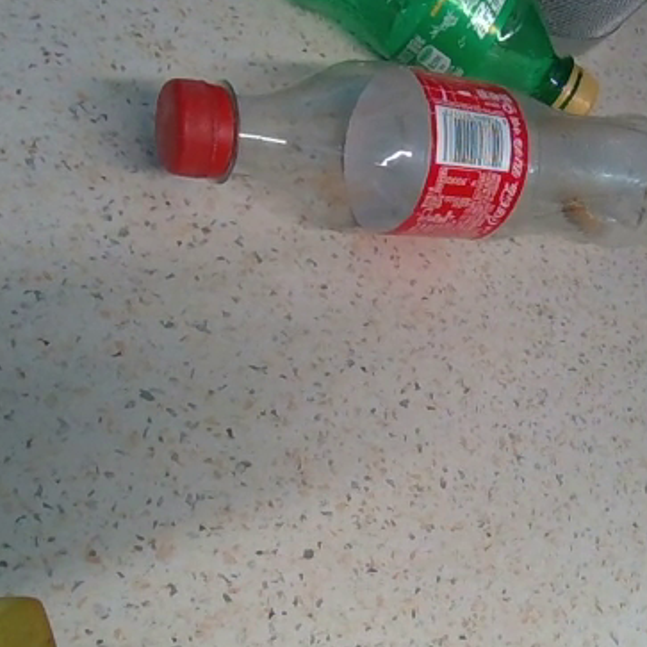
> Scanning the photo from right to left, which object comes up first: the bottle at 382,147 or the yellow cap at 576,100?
the yellow cap
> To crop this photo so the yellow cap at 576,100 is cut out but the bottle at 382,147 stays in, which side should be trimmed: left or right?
right
